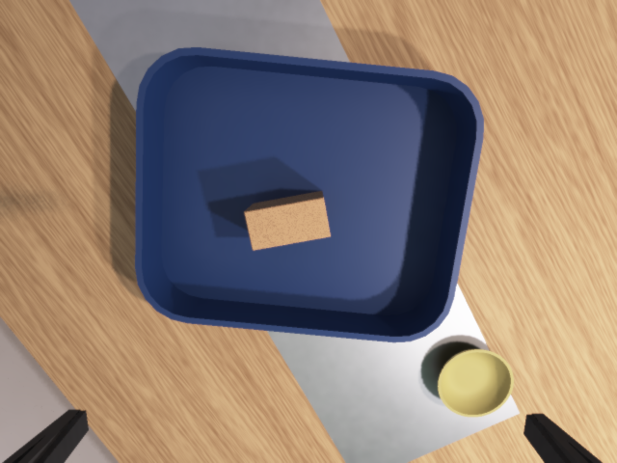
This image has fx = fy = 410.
Question: How far does the TCP still need to travel forward to reach the level of the bin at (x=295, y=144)?
Answer: About 32.8 centimetres

Question: How far does the TCP still need to travel forward to reach the level of the bowl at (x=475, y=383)?
Answer: About 32.0 centimetres

Question: How far does the TCP still need to travel forward to reach the level of the box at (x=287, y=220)?
Answer: About 27.2 centimetres

Question: How far does the TCP still need to travel forward to reach the level of the spot at (x=366, y=104)?
Answer: About 32.8 centimetres

Question: How far does the TCP still need to travel forward to reach the level of the spot at (x=355, y=342)?
Answer: About 32.7 centimetres

Question: How far does the TCP still need to travel forward to reach the level of the spot at (x=522, y=77)?
Answer: About 33.1 centimetres

